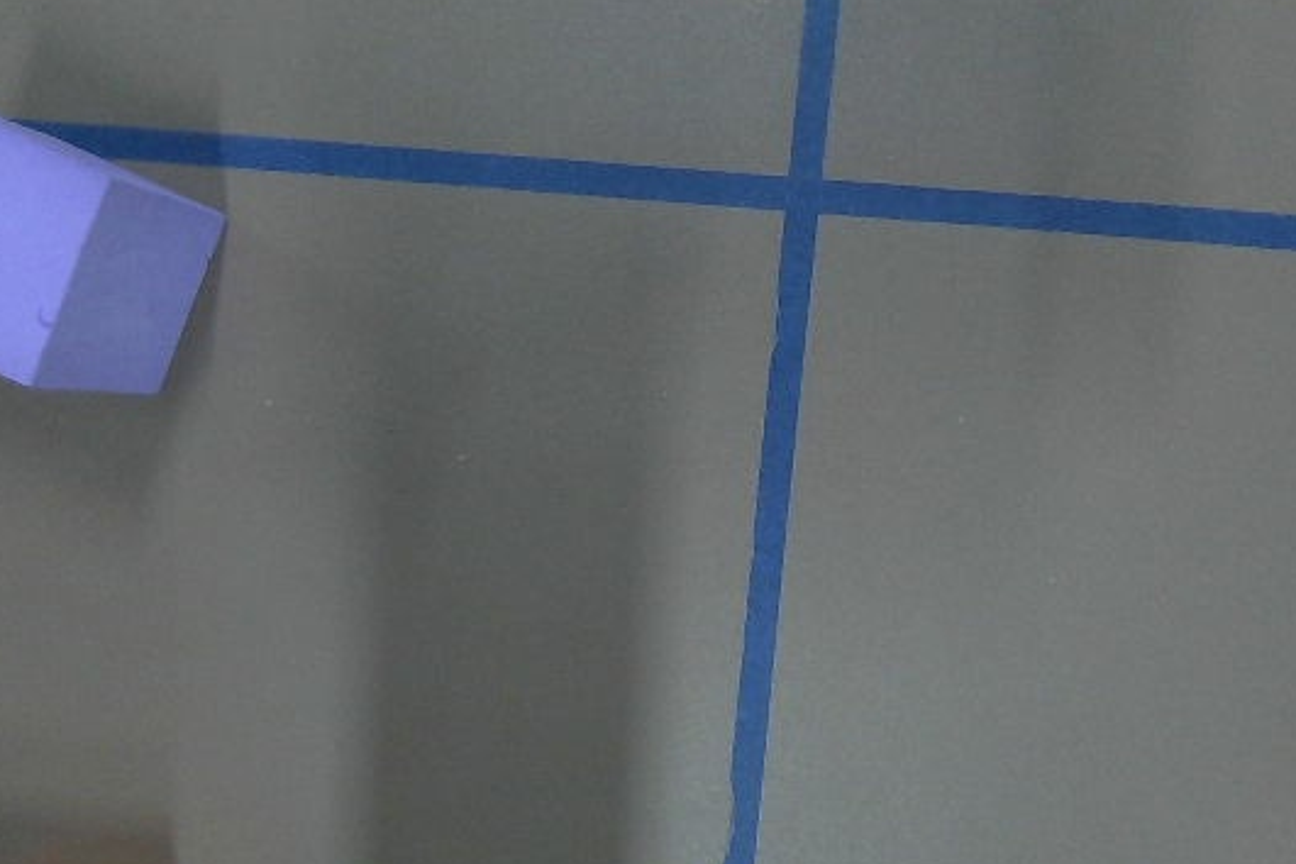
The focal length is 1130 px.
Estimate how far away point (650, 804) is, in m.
0.353
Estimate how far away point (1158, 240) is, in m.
0.332
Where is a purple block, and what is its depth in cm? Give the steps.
Pixel: (76, 262)
Edge pixels: (1, 375), (87, 155)
Size in pixels = sqrt((87 - 1)^2 + (375 - 155)^2) = 236 px
Actual size: about 6.2 cm
Depth = focal length * actual size / size in pixels = 1130 * 6.2 / 236 = 29.7 cm
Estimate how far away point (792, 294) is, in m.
0.340
